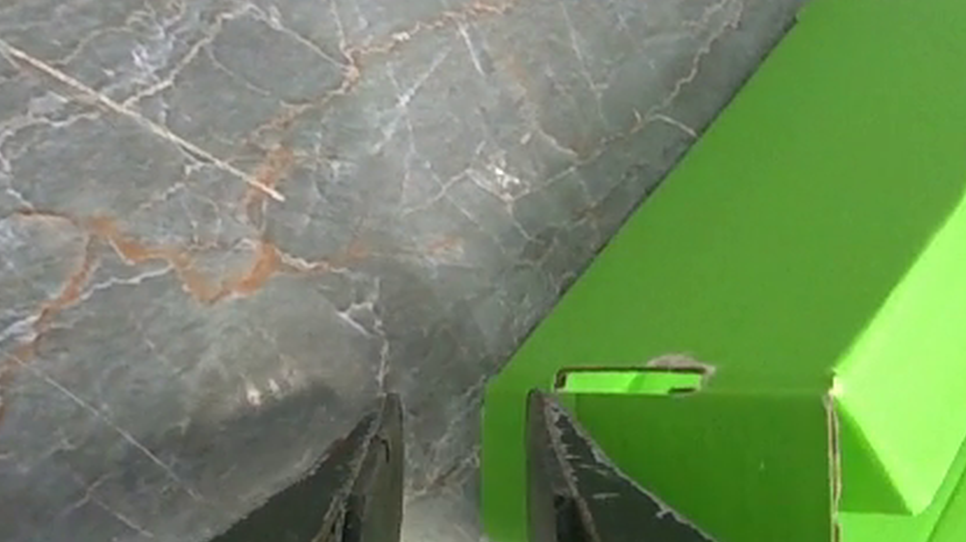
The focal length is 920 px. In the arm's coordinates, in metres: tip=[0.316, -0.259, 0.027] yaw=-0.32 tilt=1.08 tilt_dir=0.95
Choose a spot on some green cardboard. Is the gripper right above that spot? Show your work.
Green cardboard: pixel (829, 264)
Going straight down, the gripper lands at: (414, 421)
Offset right in the image ≈ 0.032 m
Offset up in the image ≈ 0.021 m
Image right, in the arm's axes = (cos(yaw), sin(yaw)) = (cos(-0.32), sin(-0.32)) = (0.949, -0.315)
Image up, in the arm's axes = (-sin(yaw), cos(yaw)) = (0.315, 0.949)
Move = offset right · image right + offset up · image up = 0.032 · (0.949, -0.315) + 0.021 · (0.315, 0.949) = (0.037, 0.010) m
Goal = tip + move = (0.316, -0.259) + (0.037, 0.010) = (0.353, -0.249) m
Length of the move = √(0.037² + 0.010²) = 0.038 m
Lined up (within 0.02 m)? 0.038 ≥ 0.02, so no
